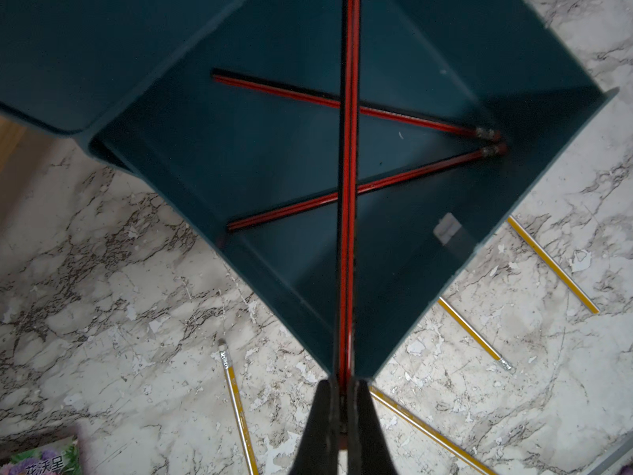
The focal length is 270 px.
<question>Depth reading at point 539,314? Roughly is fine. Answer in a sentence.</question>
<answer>Point 539,314 sits about 24 cm away.</answer>
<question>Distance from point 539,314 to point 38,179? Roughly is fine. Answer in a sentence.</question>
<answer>The distance is about 47 cm.</answer>
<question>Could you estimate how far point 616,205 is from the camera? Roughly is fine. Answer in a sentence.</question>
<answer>Its depth is about 24 cm.</answer>
